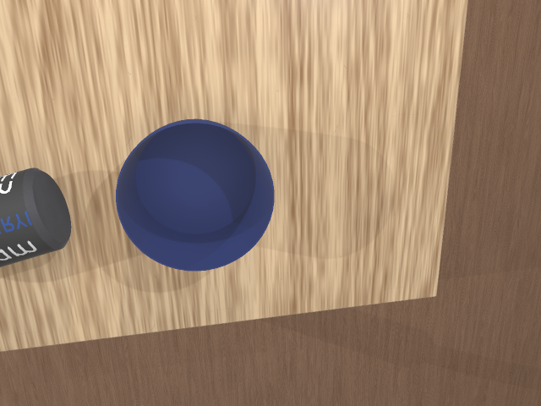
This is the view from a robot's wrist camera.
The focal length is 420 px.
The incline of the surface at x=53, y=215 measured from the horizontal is 90 degrees.
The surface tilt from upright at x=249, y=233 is 4 degrees.
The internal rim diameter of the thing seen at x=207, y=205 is 113 mm.
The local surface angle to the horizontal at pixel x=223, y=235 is 83 degrees.
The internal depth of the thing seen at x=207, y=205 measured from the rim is 61 mm.
